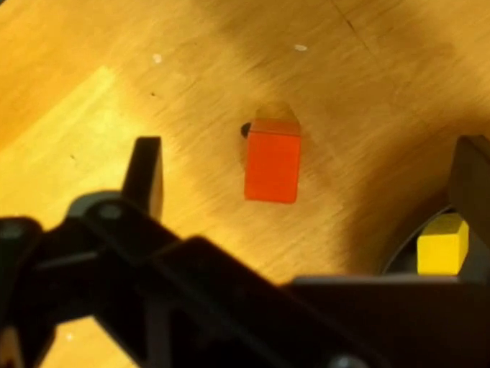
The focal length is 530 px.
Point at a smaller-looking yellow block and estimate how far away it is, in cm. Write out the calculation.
Pixel: (444, 235)
Opposite edges: (417, 243), (468, 245)
Size in the image = sqrt((468 - 417)^2 + (245 - 243)^2) = 51 px
True size: about 2.5 cm
Distance = focal length * true size / size in the image = 530 * 2.5 / 51 = 26.0 cm
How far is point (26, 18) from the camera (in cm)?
31.6
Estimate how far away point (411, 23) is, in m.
0.282
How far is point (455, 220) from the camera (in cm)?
27.6
